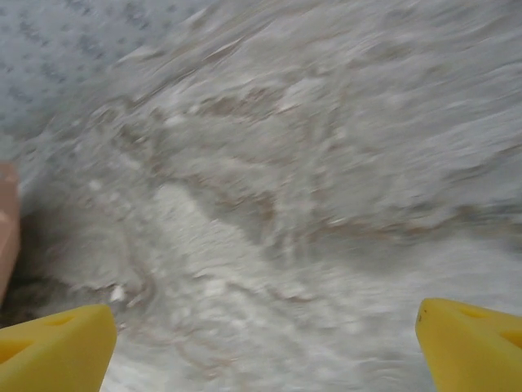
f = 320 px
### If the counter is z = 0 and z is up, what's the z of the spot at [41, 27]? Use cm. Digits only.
9.9

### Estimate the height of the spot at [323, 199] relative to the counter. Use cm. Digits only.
0.0

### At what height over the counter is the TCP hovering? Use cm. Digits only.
15.1

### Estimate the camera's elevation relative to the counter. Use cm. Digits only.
23.9

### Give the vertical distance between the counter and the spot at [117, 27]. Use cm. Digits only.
3.7

